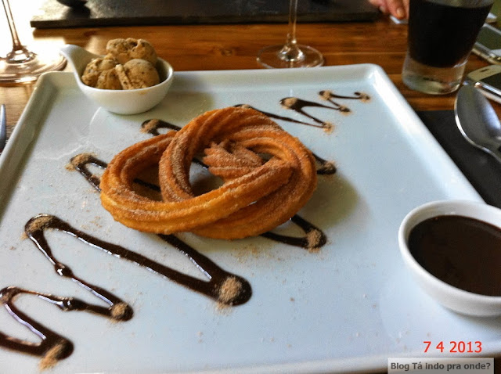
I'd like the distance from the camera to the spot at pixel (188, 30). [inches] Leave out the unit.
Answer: 27.6
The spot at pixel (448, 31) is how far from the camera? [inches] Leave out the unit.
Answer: 21.7
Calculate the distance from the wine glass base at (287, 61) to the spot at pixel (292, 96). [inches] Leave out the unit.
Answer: 3.2
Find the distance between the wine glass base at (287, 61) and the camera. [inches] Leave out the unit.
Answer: 25.1
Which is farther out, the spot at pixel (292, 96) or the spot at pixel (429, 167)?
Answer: spot at pixel (292, 96)
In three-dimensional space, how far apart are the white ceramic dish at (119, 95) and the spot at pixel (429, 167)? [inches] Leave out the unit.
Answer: 10.0
